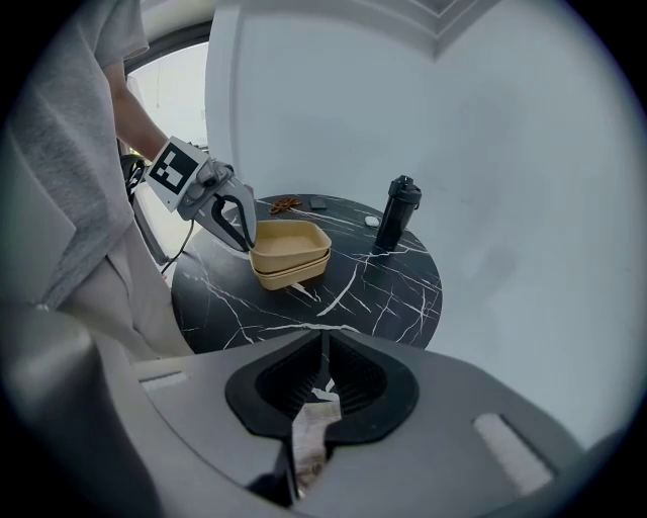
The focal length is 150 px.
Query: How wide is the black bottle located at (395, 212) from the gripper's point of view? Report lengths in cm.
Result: Approx. 7.2 centimeters
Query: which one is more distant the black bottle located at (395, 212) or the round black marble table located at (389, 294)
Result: The black bottle
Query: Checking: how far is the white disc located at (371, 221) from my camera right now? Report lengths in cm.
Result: Approx. 55.7 centimeters
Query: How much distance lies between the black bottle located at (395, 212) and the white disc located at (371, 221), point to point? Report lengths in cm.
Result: Approx. 17.2 centimeters
